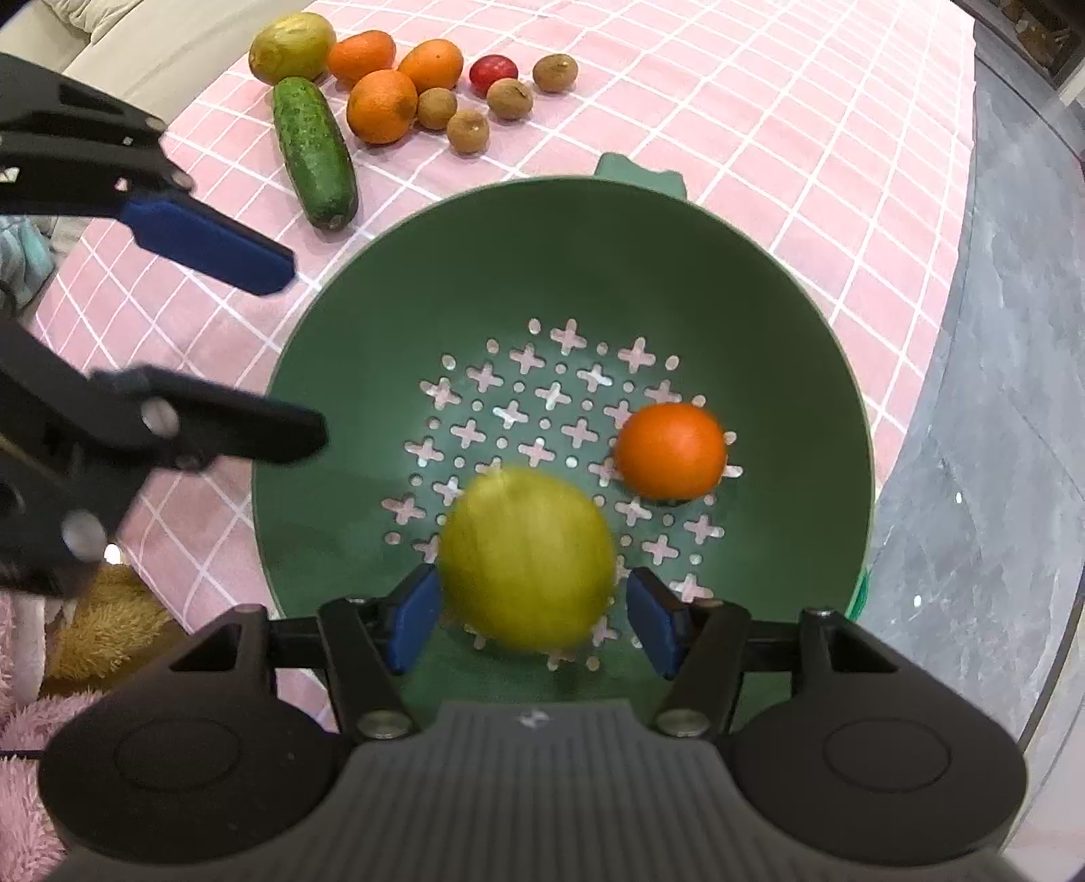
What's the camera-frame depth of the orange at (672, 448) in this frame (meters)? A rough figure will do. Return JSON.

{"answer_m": 0.18}

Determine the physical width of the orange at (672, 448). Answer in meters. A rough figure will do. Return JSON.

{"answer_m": 0.04}

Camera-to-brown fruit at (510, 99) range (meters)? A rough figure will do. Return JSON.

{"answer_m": 0.24}

